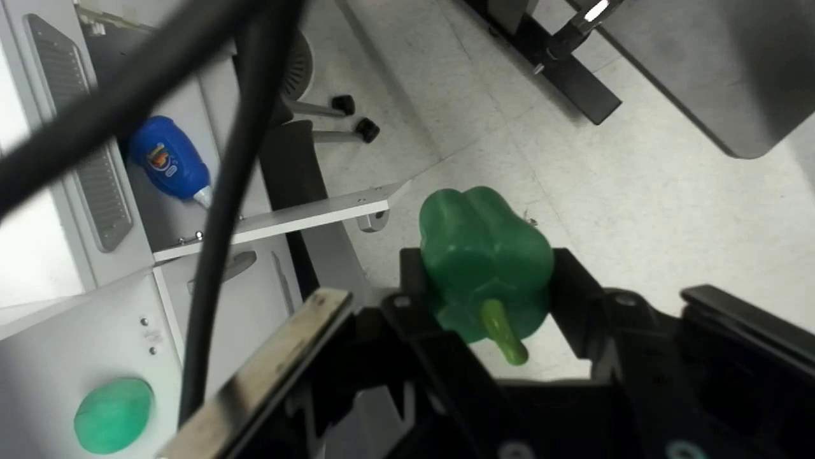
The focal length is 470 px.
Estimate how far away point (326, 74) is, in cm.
121.3
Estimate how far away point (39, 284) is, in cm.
36.1
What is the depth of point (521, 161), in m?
1.165
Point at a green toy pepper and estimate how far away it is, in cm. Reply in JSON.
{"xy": [484, 238], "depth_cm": 14.9}
